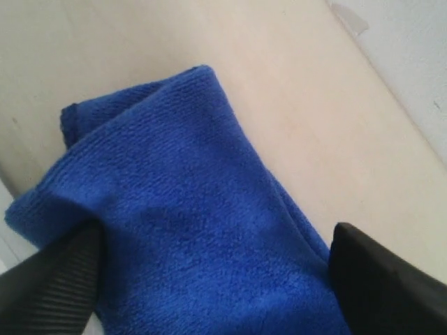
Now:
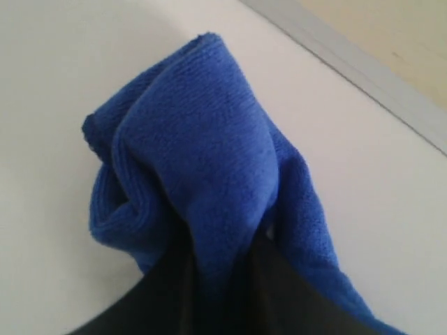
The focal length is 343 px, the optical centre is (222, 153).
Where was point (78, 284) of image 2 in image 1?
out of view
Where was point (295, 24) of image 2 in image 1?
out of view
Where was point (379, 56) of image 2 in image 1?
out of view
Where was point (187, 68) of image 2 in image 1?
moved
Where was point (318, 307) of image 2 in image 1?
on the gripper
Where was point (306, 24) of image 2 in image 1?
out of view
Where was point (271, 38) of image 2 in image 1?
out of view
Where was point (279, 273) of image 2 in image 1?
on the gripper
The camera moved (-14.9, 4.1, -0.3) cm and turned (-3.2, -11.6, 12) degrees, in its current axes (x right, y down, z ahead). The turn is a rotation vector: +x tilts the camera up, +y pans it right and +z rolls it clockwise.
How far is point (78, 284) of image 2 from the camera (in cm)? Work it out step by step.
In image 1: out of view, so can't triangulate
Estimated depth: about 12.7 cm
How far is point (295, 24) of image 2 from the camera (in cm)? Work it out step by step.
In image 1: out of view, so can't triangulate
Estimated depth: about 14.3 cm
